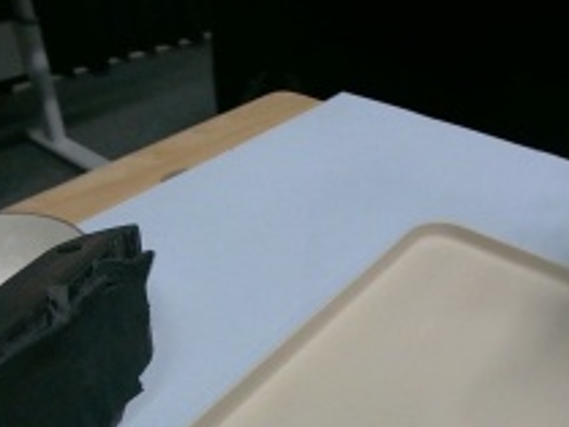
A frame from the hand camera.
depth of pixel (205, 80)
2.49 m
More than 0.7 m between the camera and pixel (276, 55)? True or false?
True
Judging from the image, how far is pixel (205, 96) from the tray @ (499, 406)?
2.13 m
